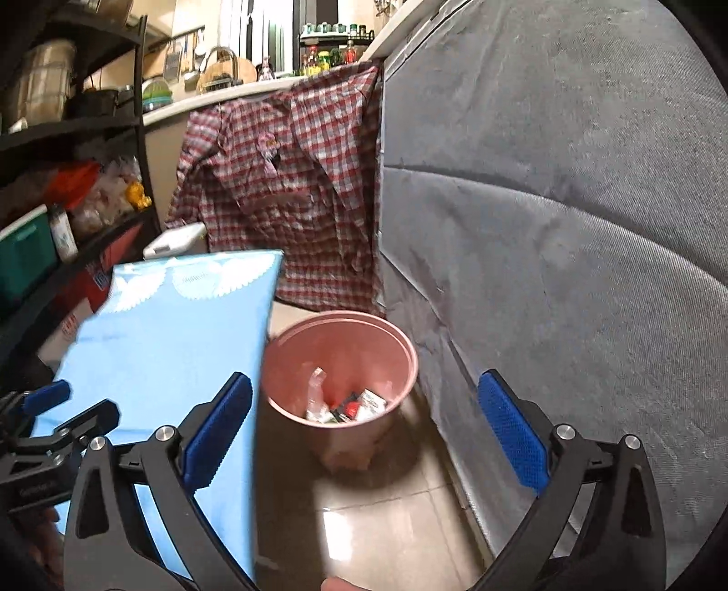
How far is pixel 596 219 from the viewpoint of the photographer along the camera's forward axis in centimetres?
11.0

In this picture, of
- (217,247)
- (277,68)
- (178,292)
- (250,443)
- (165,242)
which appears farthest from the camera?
(277,68)

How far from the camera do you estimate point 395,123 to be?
44.1 cm

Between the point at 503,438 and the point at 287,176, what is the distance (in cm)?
85.1

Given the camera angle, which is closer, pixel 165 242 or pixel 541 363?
pixel 541 363

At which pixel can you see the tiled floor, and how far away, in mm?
(391, 514), 421 mm

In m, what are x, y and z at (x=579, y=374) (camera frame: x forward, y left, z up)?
(0.130, -0.133, -0.047)

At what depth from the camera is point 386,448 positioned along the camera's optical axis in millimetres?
546

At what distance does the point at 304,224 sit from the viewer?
31.87 inches

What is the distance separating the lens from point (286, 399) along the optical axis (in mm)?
487

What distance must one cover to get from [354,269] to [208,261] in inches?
15.37

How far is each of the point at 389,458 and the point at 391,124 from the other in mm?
681

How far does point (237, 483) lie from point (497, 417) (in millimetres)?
243

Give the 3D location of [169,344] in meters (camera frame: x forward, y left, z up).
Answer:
(0.377, 0.323, -0.077)

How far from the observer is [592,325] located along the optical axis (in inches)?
4.76

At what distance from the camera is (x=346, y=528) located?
0.396 metres

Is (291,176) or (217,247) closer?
(291,176)

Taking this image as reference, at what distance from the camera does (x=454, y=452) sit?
0.321 metres
